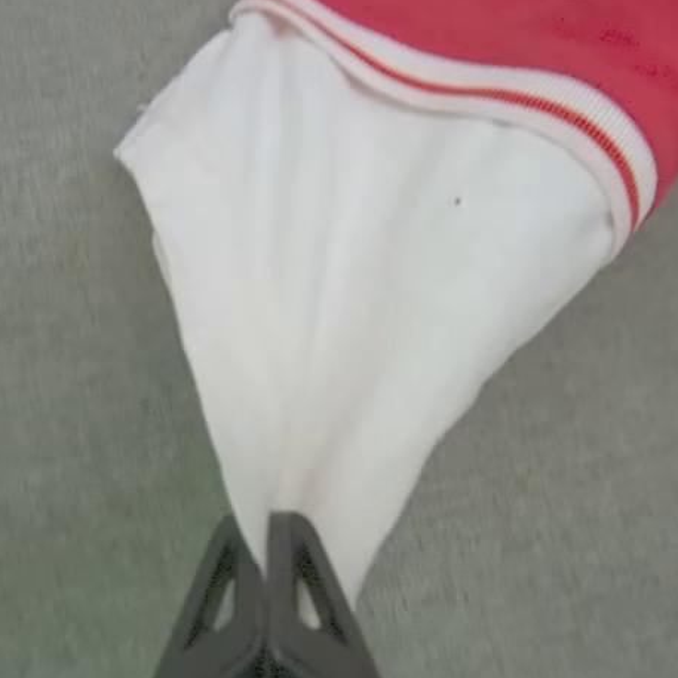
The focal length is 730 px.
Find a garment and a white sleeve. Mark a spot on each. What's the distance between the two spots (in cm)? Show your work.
Garment: at (479, 42), depth ~ 15.9 cm
White sleeve: at (380, 230), depth ~ 14.7 cm
Offset across the image ~ 5.1 cm
Depth offset = 15.9 - 14.7 = 1.2 cm
Total distance = sqrt(offset across the image**2 + depth offset**2) = sqrt(5.1**2 + 1.2**2) = 5.2 cm
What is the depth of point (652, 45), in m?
0.16
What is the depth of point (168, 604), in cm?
15.5
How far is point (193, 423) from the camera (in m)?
0.17
